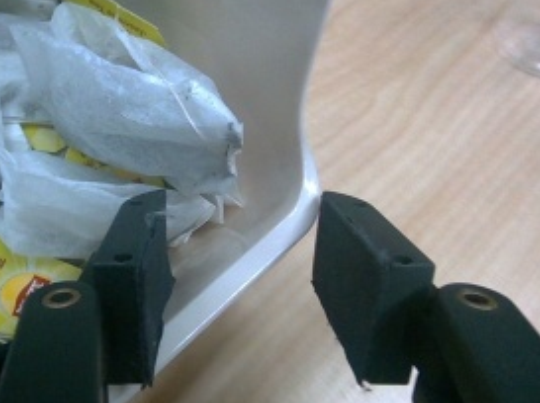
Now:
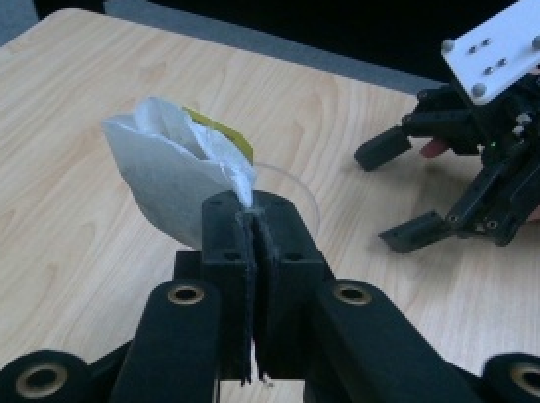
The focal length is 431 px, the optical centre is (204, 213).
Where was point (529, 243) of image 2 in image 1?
out of view
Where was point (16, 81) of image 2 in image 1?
out of view
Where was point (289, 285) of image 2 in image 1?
on the gripper
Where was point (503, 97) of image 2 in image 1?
out of view
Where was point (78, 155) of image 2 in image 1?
out of view
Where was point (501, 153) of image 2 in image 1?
out of view
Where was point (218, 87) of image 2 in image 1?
out of view
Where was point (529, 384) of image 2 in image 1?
on the gripper
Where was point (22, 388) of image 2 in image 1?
on the gripper
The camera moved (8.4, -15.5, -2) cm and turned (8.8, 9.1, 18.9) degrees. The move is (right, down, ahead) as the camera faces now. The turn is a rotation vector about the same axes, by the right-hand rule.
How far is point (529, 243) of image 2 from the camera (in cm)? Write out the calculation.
Match in image 1: out of view, so can't triangulate
Depth by eye ≈ 30.6 cm
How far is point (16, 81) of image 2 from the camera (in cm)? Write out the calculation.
Match in image 1: out of view, so can't triangulate
Depth by eye ≈ 44.6 cm
